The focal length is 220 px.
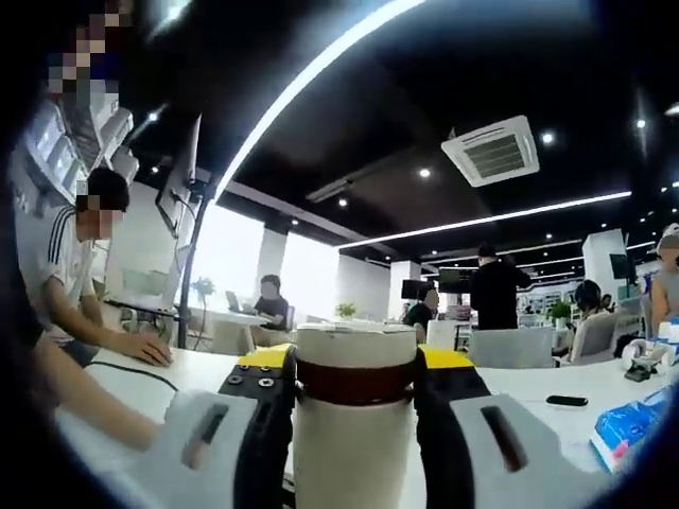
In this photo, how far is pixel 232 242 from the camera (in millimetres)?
3930

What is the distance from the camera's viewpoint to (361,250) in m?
6.10

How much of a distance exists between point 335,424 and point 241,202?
464.9 centimetres

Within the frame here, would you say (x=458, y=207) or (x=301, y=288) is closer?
(x=458, y=207)

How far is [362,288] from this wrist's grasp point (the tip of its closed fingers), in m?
5.91

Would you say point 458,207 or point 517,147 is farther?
point 458,207

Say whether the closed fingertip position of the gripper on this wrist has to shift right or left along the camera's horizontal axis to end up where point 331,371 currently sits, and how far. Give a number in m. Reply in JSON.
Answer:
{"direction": "left", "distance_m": 0.020}

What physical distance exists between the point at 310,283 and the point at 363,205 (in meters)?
2.23

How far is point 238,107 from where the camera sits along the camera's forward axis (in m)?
1.98

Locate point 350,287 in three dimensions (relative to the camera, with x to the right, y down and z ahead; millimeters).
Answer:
(-13, 1031, 5729)

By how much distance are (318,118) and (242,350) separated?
261.9cm

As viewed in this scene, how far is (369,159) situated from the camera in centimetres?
287.0

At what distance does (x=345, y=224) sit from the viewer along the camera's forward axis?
4928 millimetres

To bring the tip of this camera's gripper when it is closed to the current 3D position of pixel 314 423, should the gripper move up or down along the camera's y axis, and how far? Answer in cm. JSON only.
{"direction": "down", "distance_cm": 2.9}

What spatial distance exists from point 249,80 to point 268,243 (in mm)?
3460

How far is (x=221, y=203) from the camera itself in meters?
3.85

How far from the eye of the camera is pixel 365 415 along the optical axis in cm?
7.9

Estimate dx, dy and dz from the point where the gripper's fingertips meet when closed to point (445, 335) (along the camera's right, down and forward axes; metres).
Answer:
(0.286, 0.223, 0.502)

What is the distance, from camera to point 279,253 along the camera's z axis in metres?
4.75

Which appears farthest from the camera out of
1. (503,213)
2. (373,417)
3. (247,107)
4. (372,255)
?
(372,255)

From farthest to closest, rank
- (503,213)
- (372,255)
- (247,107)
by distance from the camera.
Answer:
(372,255), (503,213), (247,107)

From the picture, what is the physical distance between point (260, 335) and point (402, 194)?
2942 millimetres

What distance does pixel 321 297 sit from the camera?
513.0 centimetres

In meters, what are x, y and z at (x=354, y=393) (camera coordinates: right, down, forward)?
(0.002, 0.063, 0.082)

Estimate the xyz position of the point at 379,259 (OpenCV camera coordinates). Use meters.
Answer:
(0.812, 0.329, 6.451)

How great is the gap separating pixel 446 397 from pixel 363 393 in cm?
3.7

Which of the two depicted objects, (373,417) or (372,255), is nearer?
(373,417)
